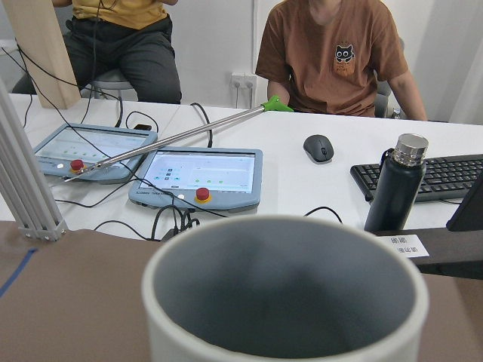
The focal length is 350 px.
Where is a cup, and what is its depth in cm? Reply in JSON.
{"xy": [253, 288], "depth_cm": 14.9}
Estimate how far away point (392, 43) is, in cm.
126.5
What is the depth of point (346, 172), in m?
0.896
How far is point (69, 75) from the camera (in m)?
1.164
